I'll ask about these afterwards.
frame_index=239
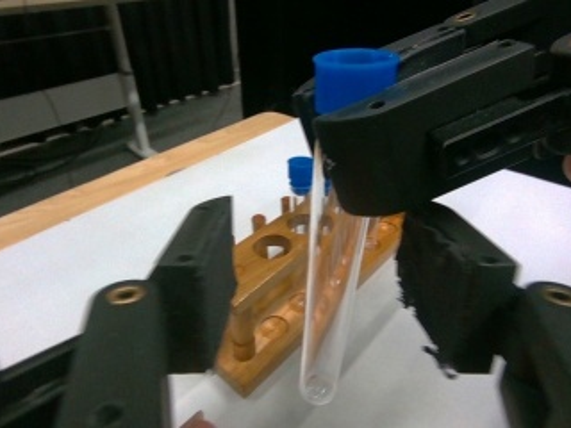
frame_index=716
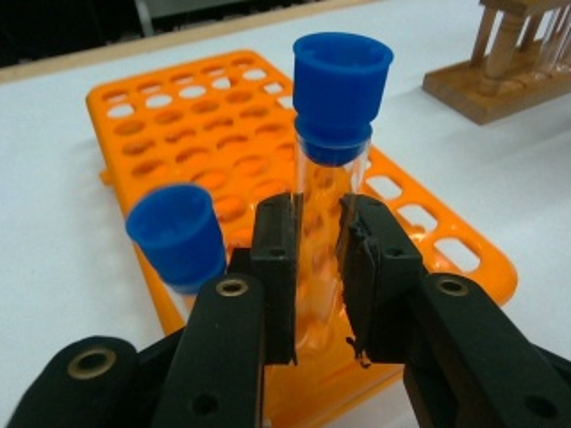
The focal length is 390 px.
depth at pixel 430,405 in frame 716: 7 centimetres.
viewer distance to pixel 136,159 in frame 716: 20 centimetres.
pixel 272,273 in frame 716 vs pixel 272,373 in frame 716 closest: Pixel 272,273 in frame 716.
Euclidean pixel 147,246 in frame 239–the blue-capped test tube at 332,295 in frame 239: 29 centimetres.
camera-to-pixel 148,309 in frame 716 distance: 19 centimetres.
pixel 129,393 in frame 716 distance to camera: 6 centimetres.
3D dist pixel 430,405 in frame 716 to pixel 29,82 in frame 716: 44 centimetres.
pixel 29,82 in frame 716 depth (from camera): 37 centimetres.
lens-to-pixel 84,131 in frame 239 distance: 212 centimetres.
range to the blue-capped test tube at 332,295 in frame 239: 11 centimetres.
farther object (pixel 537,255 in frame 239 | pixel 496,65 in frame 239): Pixel 537,255 in frame 239.
